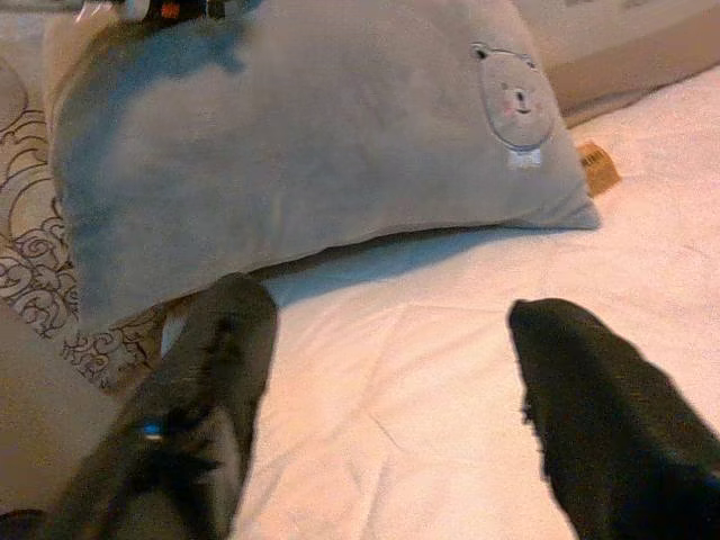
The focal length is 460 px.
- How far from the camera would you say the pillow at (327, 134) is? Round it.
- It's 32 centimeters away.
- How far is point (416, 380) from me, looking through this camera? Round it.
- Approximately 28 centimeters.
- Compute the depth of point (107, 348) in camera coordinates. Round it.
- The camera is 59 centimeters from point (107, 348).
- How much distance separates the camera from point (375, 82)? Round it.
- It's roughly 32 centimeters from the lens.
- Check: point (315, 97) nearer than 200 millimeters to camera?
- no
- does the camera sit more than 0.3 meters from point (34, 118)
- yes
